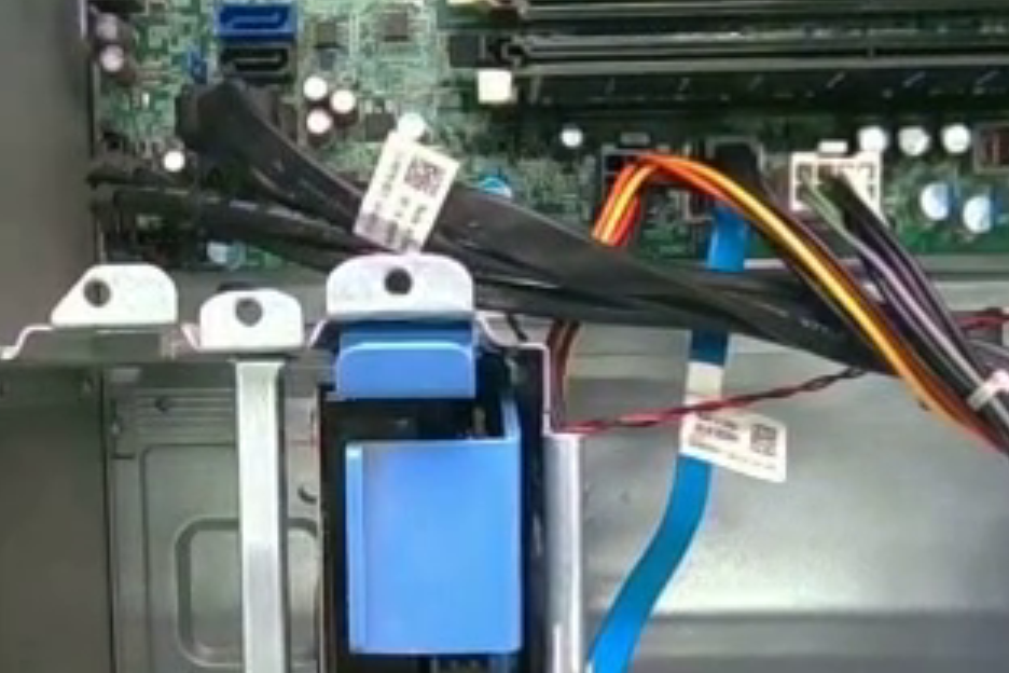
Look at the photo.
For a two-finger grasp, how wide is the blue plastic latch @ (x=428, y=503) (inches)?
About 0.8 inches, judging by the image.
